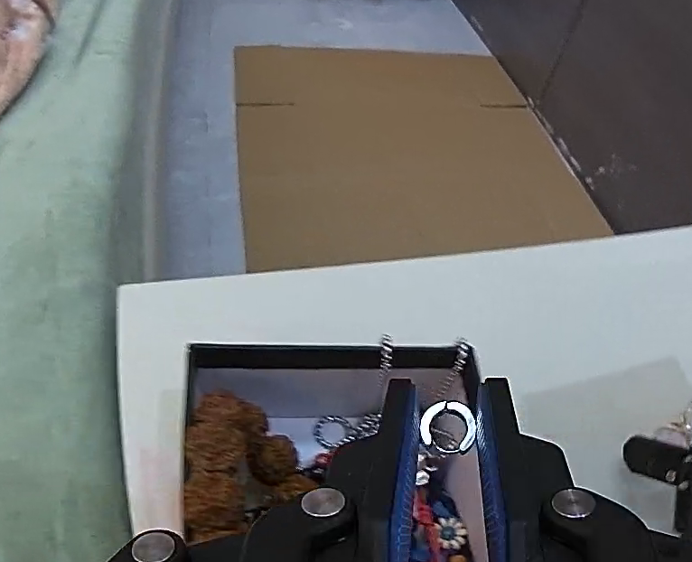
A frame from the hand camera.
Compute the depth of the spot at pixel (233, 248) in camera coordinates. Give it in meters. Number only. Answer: 0.873
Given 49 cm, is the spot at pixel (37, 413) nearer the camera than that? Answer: yes
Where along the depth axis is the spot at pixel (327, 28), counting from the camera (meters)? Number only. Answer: 1.347
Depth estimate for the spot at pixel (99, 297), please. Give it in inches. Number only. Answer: 10.8
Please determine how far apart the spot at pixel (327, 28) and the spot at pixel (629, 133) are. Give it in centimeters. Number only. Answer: 81.8
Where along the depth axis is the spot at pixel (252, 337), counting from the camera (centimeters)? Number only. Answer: 26.3
